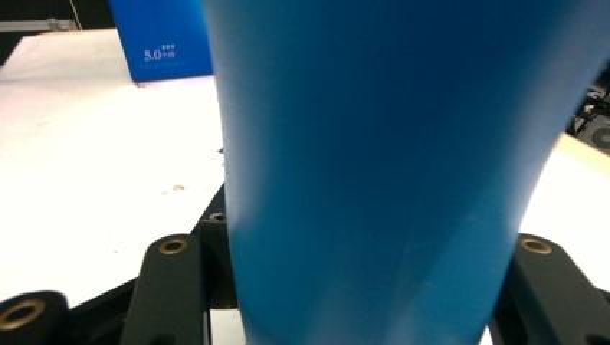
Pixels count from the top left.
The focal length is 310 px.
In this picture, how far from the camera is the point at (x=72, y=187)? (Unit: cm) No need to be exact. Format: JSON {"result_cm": 23}
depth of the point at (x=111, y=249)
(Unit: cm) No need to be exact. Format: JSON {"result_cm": 19}
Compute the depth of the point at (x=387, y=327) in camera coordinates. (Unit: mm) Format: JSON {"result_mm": 59}
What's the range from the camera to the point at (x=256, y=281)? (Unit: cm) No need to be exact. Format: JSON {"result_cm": 7}
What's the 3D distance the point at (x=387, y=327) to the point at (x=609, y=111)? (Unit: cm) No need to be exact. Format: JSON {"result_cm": 167}
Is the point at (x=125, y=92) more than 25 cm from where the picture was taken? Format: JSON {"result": true}
